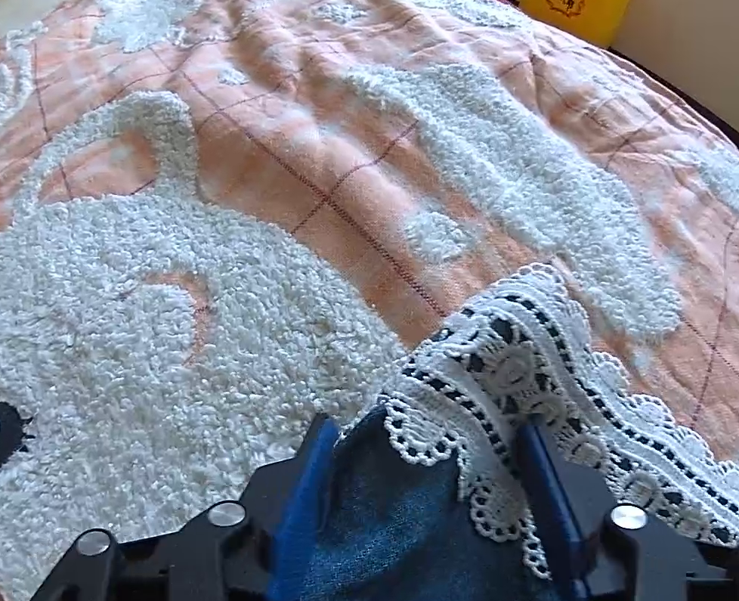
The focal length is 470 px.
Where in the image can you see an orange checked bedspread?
[290,84]

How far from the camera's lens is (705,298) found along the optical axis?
0.157 meters

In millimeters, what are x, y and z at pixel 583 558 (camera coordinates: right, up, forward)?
(35, -43, 63)

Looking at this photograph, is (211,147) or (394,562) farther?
(211,147)

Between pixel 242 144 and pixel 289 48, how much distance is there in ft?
0.286

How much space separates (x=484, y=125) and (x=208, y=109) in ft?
0.420

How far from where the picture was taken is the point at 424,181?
0.169 m

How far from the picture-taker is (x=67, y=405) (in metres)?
0.123

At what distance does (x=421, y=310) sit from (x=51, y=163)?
19.4 centimetres

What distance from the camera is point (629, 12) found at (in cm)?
105.0

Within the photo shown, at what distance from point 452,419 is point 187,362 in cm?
7.9

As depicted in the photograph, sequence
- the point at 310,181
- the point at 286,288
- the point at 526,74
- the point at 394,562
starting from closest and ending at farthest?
1. the point at 394,562
2. the point at 286,288
3. the point at 310,181
4. the point at 526,74

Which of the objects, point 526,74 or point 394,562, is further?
point 526,74

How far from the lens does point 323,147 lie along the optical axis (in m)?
0.176

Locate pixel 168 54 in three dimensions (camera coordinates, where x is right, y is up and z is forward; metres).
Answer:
(-0.126, 0.148, 0.237)

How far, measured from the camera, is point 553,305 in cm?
11.6

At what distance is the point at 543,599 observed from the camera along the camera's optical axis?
89 millimetres

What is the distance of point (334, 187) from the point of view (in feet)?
0.539
